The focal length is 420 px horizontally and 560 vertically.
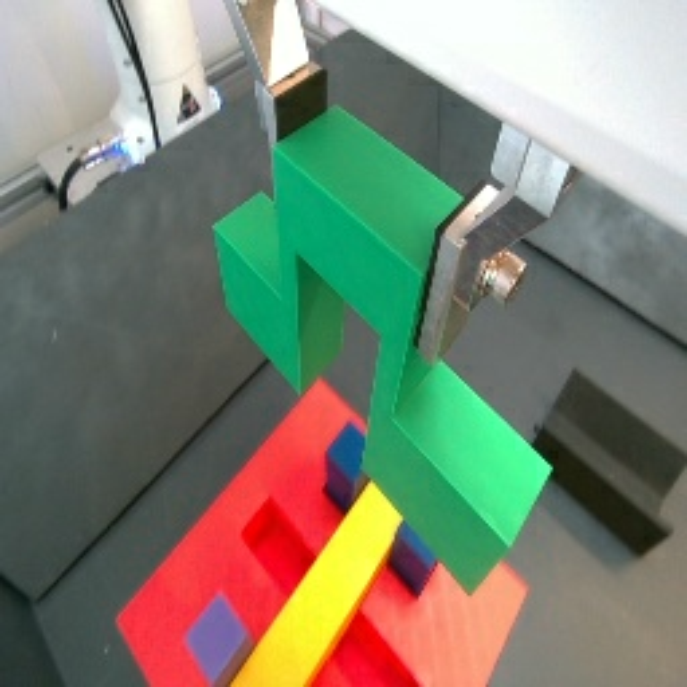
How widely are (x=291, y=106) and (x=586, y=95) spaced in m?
0.106

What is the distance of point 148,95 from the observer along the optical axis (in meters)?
0.506

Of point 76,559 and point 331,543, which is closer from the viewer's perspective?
point 331,543

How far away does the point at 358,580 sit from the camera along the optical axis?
309 millimetres

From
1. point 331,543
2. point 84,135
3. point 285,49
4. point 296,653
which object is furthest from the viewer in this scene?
point 84,135

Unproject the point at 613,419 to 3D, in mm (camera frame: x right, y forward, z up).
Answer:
(291, 436, -58)

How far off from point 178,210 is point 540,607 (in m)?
0.454

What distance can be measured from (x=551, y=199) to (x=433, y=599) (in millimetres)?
297

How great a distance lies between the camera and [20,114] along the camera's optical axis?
679 mm

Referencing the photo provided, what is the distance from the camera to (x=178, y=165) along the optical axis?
0.437 m

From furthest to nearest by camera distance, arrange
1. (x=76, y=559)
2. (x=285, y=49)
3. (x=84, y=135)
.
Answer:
(x=84, y=135) → (x=76, y=559) → (x=285, y=49)

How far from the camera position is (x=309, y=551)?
353mm

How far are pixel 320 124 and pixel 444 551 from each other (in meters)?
0.139

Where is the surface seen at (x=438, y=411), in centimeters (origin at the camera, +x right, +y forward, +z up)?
(4.1, 16.9, -2.0)

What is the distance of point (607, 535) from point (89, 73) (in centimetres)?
92.1

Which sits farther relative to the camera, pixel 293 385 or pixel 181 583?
pixel 181 583

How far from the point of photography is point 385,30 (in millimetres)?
80

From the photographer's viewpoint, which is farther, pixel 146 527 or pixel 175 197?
pixel 175 197

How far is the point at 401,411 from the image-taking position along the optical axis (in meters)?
0.168

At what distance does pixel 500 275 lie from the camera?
0.111 m

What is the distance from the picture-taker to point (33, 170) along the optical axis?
697 mm

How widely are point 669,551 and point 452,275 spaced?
43.9 centimetres

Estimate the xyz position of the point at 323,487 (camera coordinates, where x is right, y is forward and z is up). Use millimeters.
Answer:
(-11, 371, -93)
